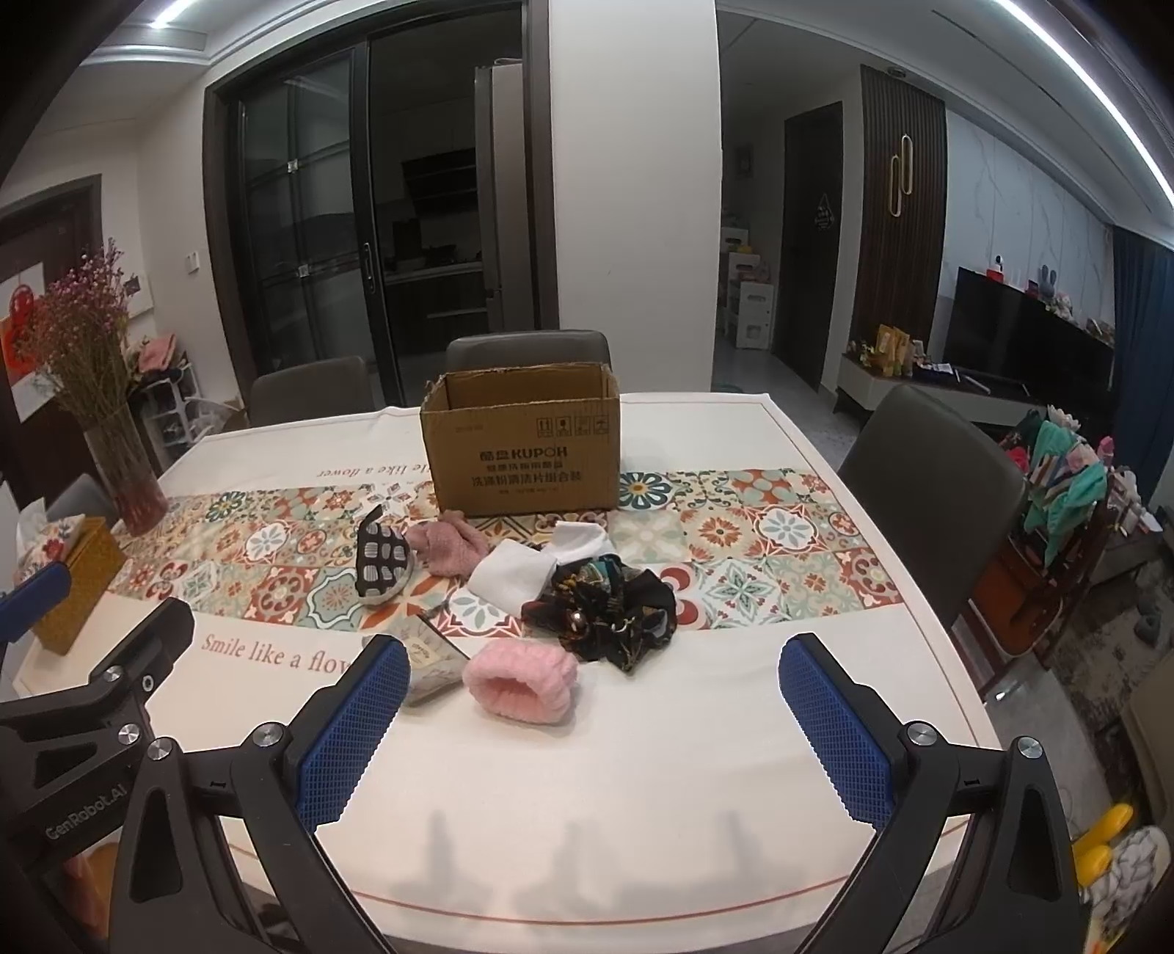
In real life, the bigger of the fluffy pink towel located at x=523, y=680 and the brown cardboard box located at x=511, y=439 is the brown cardboard box.
Judged by distance to the camera, the brown cardboard box located at x=511, y=439 versus the fluffy pink towel located at x=523, y=680 is farther.
Along the image's vertical axis, the brown cardboard box located at x=511, y=439 is displaced from the fluffy pink towel located at x=523, y=680 in this direction: up.
the location of the white cloth located at x=511, y=577 relative to the fluffy pink towel located at x=523, y=680, in camera left/right, up/down, forward/back: 31 mm left, 58 mm up and 133 mm forward
